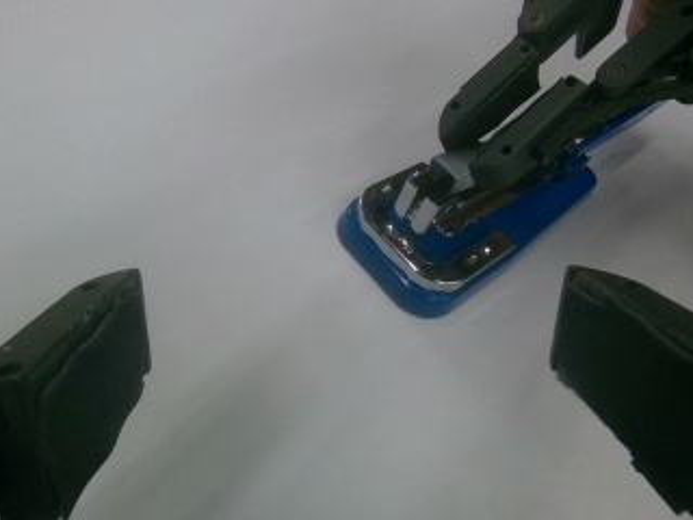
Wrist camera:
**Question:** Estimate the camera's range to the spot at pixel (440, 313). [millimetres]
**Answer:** 179

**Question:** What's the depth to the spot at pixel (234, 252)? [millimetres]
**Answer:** 176

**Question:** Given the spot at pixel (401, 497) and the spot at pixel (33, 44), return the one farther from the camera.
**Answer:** spot at pixel (33, 44)

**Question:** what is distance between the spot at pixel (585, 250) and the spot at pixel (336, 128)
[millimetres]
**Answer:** 129

